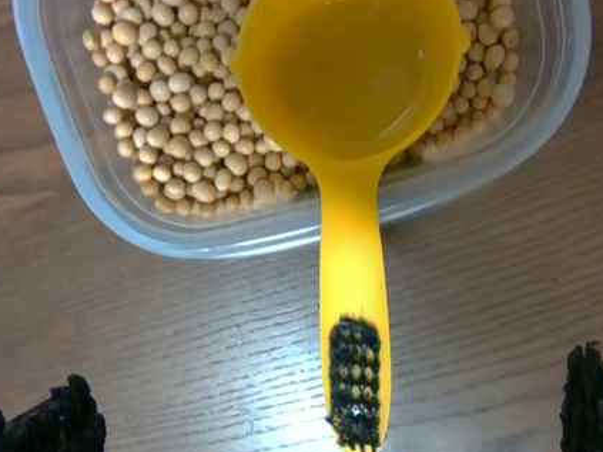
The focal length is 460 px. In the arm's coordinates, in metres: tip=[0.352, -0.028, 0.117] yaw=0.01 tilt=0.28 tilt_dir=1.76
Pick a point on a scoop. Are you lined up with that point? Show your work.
Scoop: at (351, 207)
Going straight down, the gripper lands at: (326, 336)
Error right in the picture ≈ 0.006 m
Error up in the picture ≈ 0.040 m
Picture right, in the arm's axes = (cos(yaw), sin(yaw)) = (cos(0.01), sin(0.01)) = (1.000, 0.010)
Picture up, in the arm's axes = (-sin(yaw), cos(yaw)) = (-0.010, 1.000)
Move = error right × picture right + error up × picture up = 0.006 × (1.000, 0.010) + 0.040 × (-0.010, 1.000) = (0.006, 0.040) m
Target = tip + move = (0.352, -0.028) + (0.006, 0.040) = (0.358, 0.012) m
Length of the move = √(0.006² + 0.040²) = 0.040 m
Lined up (within 0.02 m)? 0.040 ≥ 0.02, so no
